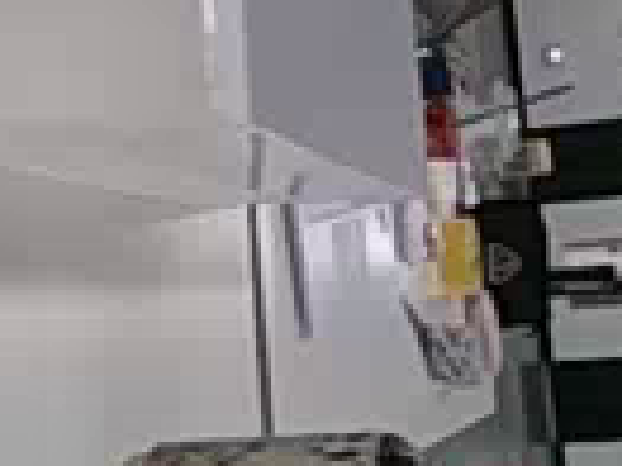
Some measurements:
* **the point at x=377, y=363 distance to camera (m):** 1.129
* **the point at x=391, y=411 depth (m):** 1.157
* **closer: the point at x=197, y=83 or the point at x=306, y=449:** point at x=197, y=83
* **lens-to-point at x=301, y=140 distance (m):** 0.300
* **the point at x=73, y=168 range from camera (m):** 0.314
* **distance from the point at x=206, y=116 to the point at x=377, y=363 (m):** 0.916
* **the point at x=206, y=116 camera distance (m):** 0.233
